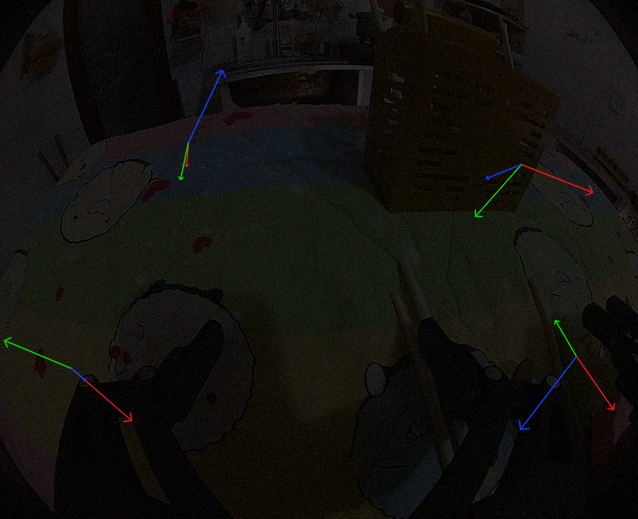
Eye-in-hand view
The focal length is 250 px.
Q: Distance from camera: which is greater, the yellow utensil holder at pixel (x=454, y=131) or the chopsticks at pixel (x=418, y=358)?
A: The yellow utensil holder
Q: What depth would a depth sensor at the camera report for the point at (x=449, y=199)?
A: 17.3 cm
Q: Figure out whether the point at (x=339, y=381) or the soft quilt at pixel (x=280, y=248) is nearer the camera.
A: The point at (x=339, y=381)
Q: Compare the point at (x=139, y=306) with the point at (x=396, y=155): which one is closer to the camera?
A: The point at (x=139, y=306)
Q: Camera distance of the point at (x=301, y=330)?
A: 12.0 cm
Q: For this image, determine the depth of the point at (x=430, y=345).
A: 9.4 cm
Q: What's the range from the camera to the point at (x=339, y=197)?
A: 18.1 cm
